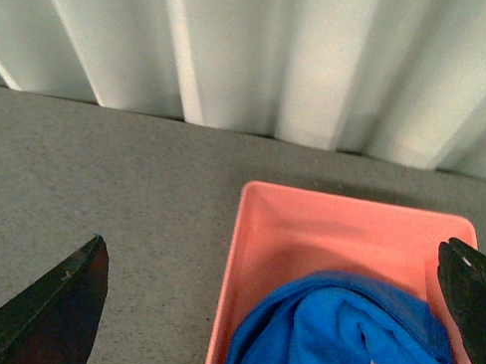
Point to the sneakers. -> No sneakers visible.
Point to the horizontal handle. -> Not found.
Given the gripper's current pointing direction, how far ahead of the fingertips is the bin at (314, 230)? -> 312 mm.
